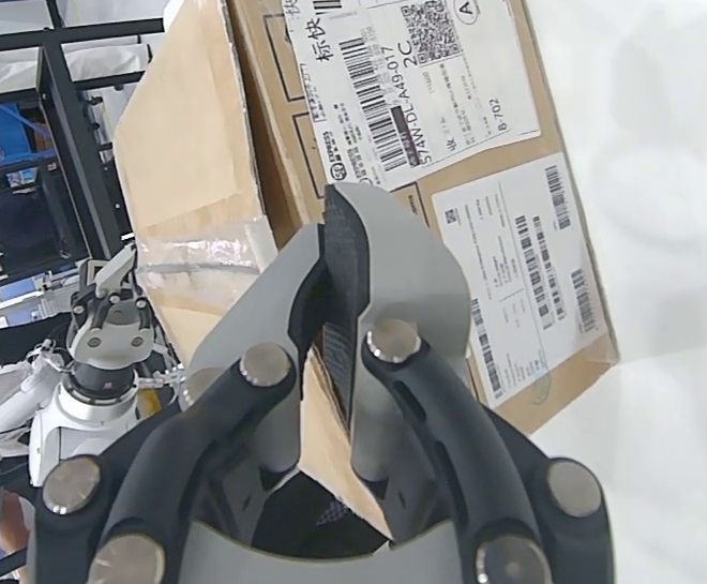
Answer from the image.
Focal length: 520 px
1. Between the surface at (611, 478) and the surface at (455, 408), how far is it?
0.301 meters
2. Let me know the depth of the surface at (658, 536).
0.315 meters
3. closest to cam between the surface at (611, 478) and the surface at (87, 430)?
the surface at (611, 478)
4. Report the depth value at the surface at (692, 445).
0.275 meters
